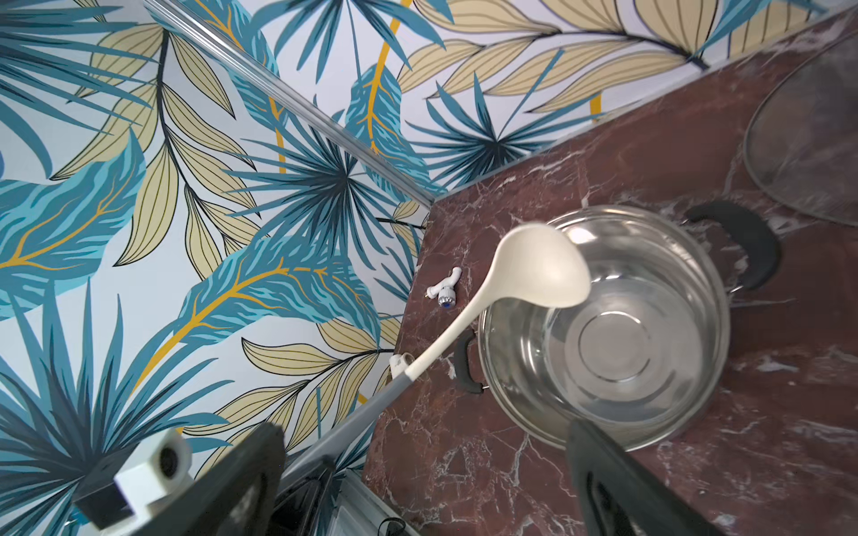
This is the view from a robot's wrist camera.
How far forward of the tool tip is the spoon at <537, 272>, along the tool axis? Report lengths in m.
About 0.151 m
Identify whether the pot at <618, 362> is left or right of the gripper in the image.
Right
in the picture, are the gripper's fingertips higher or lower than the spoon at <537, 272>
Lower
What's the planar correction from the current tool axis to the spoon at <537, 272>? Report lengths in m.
0.091 m right; 0.026 m down
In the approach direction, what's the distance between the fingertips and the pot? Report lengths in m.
About 0.235 m
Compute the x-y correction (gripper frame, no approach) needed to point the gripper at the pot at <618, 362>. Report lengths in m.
0.253 m right; 0.193 m down
